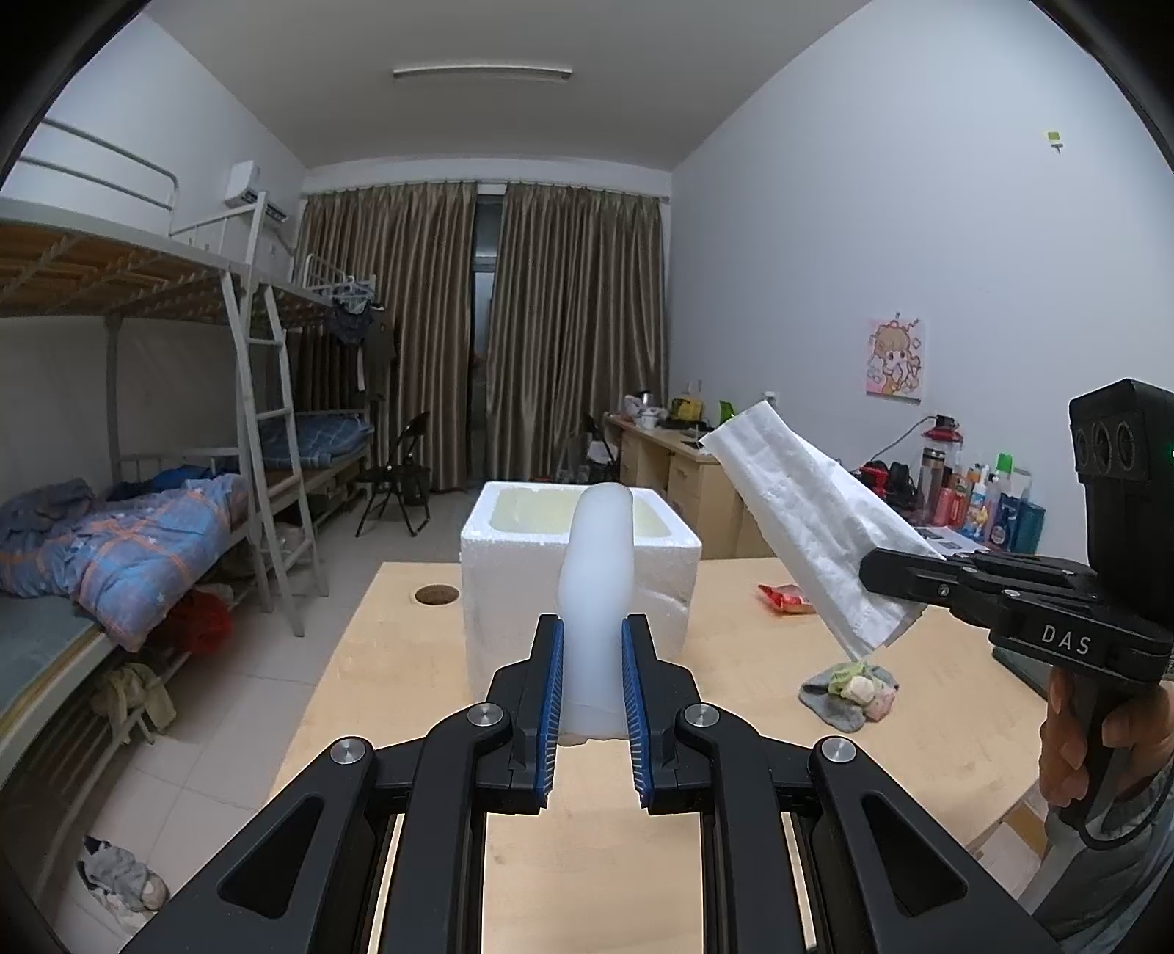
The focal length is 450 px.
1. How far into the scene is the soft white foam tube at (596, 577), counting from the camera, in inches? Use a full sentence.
Looking through the camera, the soft white foam tube at (596, 577) is about 5.1 in away.
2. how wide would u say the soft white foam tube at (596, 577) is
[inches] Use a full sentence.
The width across the soft white foam tube at (596, 577) works out to 0.8 in.
